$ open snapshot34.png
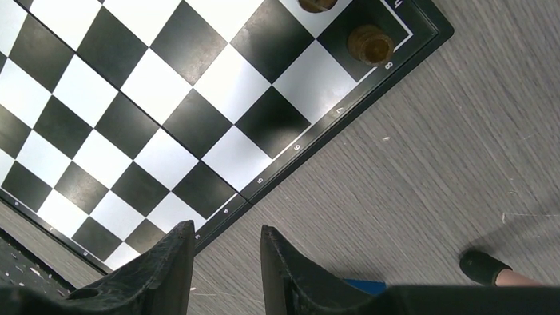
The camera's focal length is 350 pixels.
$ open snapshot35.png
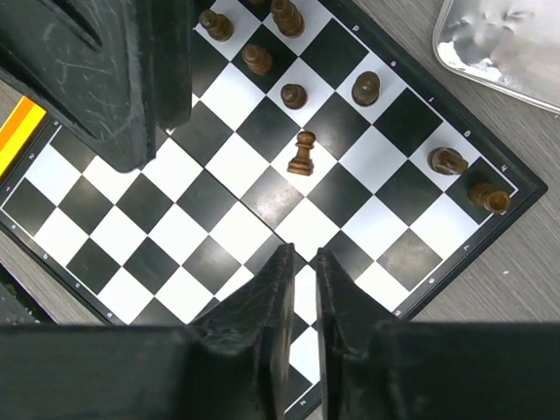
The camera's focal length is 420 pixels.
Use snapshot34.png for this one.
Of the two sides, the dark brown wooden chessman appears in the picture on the right.
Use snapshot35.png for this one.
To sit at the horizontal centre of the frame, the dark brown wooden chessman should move left.
